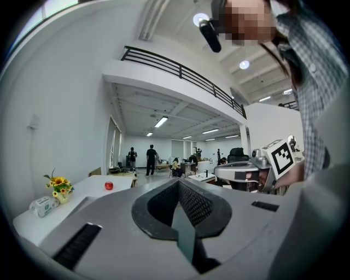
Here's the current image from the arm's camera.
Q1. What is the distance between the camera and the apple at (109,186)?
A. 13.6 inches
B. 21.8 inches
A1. B

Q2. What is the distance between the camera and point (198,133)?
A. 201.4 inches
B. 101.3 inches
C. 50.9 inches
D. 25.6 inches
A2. A

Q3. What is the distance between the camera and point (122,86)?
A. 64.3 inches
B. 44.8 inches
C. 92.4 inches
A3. A

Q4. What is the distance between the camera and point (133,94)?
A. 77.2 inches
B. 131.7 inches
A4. A

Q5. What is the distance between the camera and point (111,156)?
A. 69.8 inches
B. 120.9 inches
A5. B

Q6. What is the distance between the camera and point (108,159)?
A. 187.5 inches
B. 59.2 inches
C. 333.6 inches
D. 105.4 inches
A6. D

